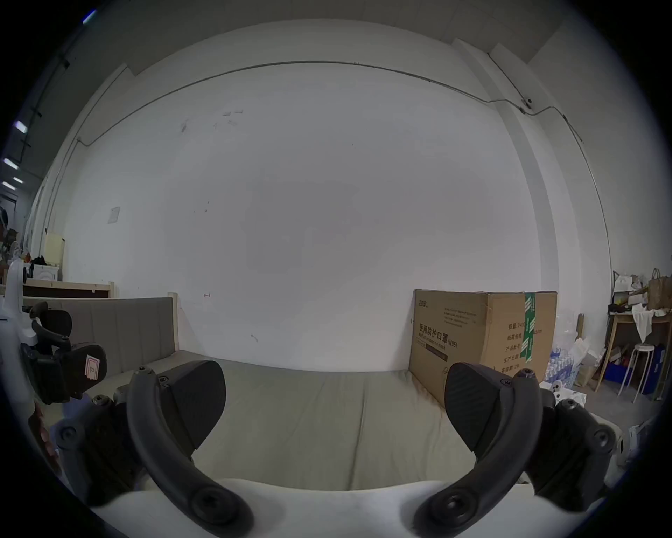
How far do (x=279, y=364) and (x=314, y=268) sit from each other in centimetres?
59.6

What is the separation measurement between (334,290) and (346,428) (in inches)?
27.09

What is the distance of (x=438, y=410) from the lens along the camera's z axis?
0.596 m

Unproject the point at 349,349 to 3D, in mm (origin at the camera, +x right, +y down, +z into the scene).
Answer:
(77, 449, 1053)

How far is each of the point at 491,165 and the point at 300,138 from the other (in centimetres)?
151.9

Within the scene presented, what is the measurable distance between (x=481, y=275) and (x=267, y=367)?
1457mm

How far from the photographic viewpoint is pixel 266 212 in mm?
1103

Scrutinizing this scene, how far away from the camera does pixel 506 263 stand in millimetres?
1094

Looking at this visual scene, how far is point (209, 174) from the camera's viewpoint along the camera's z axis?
3.674ft

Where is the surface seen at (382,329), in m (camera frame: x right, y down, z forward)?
(0.262, 0.337, 1.066)

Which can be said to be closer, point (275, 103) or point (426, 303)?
point (426, 303)

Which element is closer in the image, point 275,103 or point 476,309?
point 476,309

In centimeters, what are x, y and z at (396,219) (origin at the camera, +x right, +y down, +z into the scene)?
(35.4, -29.6, 110.9)

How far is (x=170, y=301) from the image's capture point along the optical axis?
0.964 m

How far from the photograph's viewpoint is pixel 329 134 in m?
1.151

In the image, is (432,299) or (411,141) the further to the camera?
(411,141)

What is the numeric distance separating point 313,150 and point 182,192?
39.83 inches

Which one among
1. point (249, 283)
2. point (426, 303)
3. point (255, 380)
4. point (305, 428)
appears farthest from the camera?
point (249, 283)

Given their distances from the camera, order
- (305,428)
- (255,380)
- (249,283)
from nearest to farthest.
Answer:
1. (305,428)
2. (255,380)
3. (249,283)

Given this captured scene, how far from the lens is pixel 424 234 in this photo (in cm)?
110.5

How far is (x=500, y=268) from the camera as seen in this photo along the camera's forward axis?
1.091 metres

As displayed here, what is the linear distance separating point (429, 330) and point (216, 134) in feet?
6.519

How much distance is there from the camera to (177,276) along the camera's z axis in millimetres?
1060
